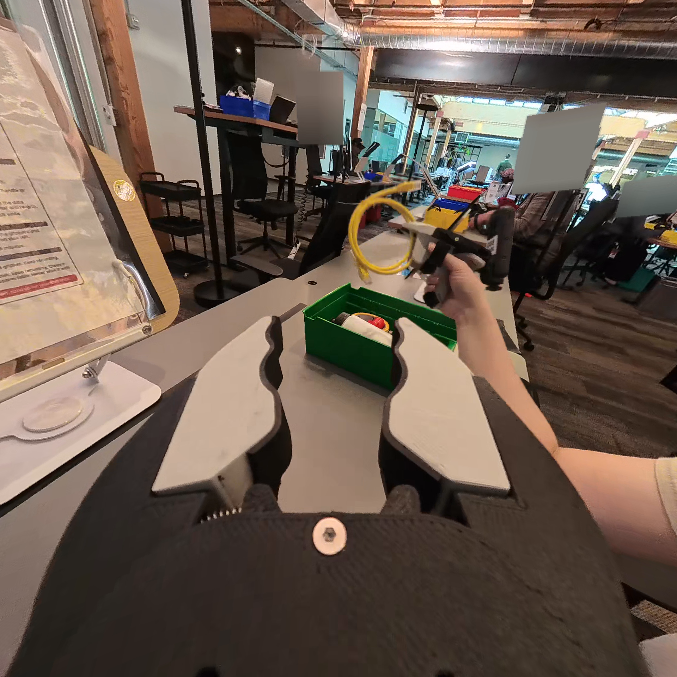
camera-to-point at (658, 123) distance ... 462 cm
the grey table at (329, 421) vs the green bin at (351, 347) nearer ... The grey table
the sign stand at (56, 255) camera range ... 31 cm
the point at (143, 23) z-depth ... 366 cm
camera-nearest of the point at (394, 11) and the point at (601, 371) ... The point at (601, 371)
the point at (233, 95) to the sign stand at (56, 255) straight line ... 238 cm
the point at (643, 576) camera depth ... 43 cm
